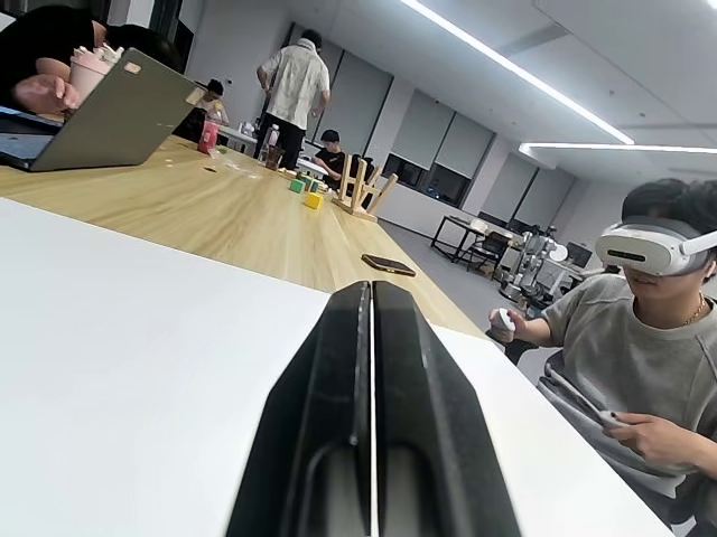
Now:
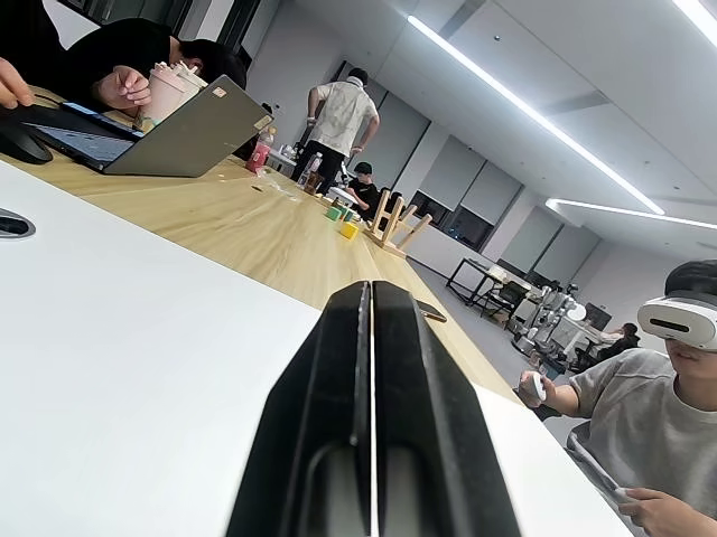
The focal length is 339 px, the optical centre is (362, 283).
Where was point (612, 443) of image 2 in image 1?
[581, 366]
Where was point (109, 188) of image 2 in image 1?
[36, 185]
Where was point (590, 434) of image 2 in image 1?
[564, 362]
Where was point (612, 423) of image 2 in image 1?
[579, 348]
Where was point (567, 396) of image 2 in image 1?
[539, 328]
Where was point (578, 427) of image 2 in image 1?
[553, 357]
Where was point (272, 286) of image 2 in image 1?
[223, 261]
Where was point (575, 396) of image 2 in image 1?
[547, 328]
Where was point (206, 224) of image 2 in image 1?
[147, 209]
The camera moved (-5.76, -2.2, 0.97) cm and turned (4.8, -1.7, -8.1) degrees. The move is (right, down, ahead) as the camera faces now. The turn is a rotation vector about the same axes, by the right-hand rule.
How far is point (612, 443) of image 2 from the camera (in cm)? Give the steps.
Same point in image 1: (581, 366)
Lens distortion: small
Without the rotation = (581, 366) rotated by (-4.8, 1.7, 8.1) degrees = (585, 431)
Shift in x = 585 - 612 = -27 px
Pixels from centre = 585 - 362 = 223 px
Depth = (focal length × move right - pixels from centre × move ahead) / shift = (339 × (-5.76) - 223 × 0.97) / (-27) = (-1952.64 - 216.31) / (-27) = -2168.95 / (-27) = 80.3 cm
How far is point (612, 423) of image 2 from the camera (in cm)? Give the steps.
Same point in image 1: (579, 348)
Lens distortion: small
Without the rotation = (579, 348) rotated by (-4.8, 1.7, 8.1) degrees = (585, 412)
Shift in x = 585 - 612 = -27 px
Pixels from centre = 585 - 362 = 223 px
Depth = (focal length × move right - pixels from centre × move ahead) / shift = (339 × (-5.76) - 223 × 0.97) / (-27) = (-1952.64 - 216.31) / (-27) = -2168.95 / (-27) = 80.3 cm
